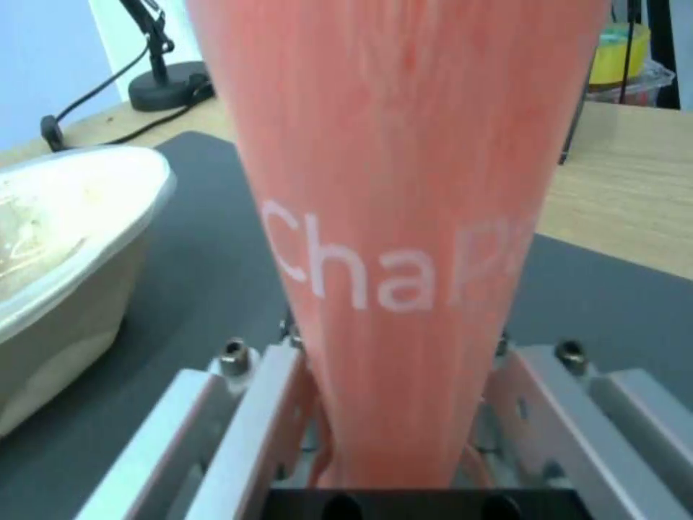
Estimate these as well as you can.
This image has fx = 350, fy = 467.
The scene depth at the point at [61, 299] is 14.8 centimetres.
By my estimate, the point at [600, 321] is 19.7 centimetres from the camera.
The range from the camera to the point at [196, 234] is 29.9 centimetres.
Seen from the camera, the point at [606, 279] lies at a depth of 21.7 centimetres.
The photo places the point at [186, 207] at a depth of 33.2 centimetres.
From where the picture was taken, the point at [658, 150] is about 32.6 centimetres away.
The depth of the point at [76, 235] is 23.7 centimetres.
